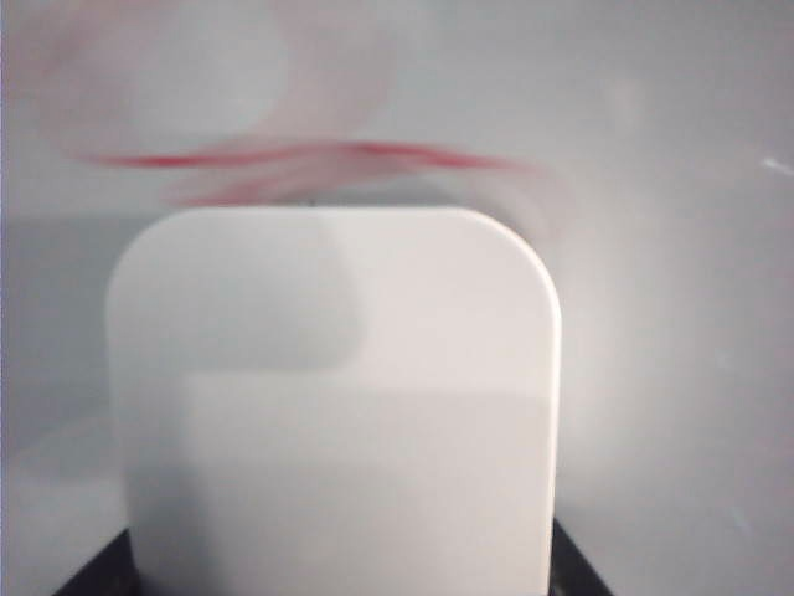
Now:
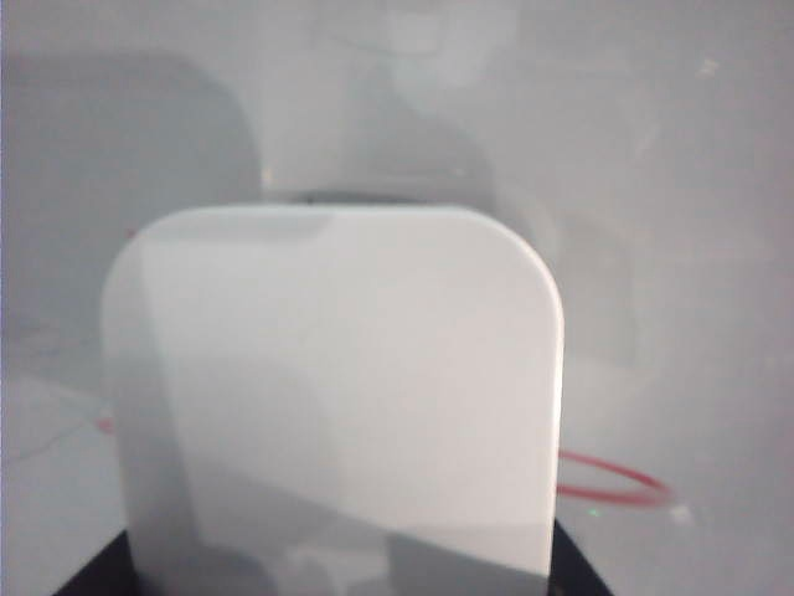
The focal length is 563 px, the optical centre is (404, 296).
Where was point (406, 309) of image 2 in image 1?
moved
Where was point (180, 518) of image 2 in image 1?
moved
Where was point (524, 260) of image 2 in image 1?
moved
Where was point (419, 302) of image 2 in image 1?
moved
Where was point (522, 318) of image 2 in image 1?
moved
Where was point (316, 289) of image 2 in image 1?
moved
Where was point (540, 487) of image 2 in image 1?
moved
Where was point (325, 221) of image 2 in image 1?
moved
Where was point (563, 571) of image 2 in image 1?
on the gripper
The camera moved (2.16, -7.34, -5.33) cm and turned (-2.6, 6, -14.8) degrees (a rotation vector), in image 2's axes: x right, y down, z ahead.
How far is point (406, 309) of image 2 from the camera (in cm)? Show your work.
In image 1: it moved, so can't triangulate
Depth: about 7.7 cm
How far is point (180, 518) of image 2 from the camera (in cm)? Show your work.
In image 1: it moved, so can't triangulate
Depth: about 8.2 cm
